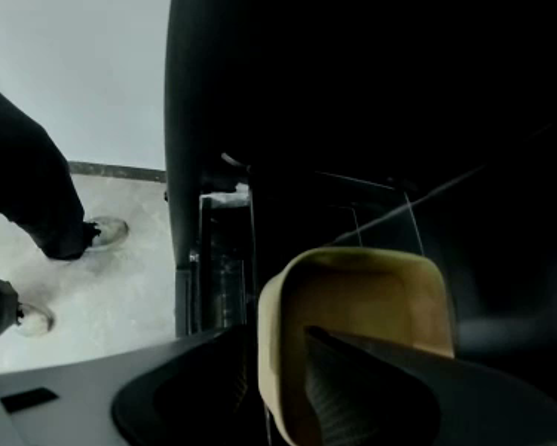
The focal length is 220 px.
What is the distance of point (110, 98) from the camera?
1.479 feet

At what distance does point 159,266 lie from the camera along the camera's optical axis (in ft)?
2.412

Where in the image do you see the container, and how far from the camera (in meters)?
(370,298), 0.154 meters

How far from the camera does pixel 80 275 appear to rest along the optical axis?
2.002ft

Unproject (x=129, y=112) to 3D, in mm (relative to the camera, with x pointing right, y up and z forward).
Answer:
(-405, 302, 507)

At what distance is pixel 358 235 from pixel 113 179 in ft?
2.986

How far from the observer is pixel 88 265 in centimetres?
63.2

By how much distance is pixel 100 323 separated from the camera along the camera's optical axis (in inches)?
23.13

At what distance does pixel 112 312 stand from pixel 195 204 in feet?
2.152

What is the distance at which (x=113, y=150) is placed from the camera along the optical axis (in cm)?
63.8

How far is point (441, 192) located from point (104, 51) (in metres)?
0.675

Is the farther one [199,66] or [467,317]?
[467,317]

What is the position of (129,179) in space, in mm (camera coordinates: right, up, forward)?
(-595, 175, 792)

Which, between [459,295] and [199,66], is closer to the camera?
[199,66]

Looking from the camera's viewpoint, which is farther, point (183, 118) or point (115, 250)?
point (115, 250)

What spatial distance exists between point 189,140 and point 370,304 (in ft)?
0.609

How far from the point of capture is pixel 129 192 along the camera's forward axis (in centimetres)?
77.6

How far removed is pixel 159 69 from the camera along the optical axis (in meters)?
0.411
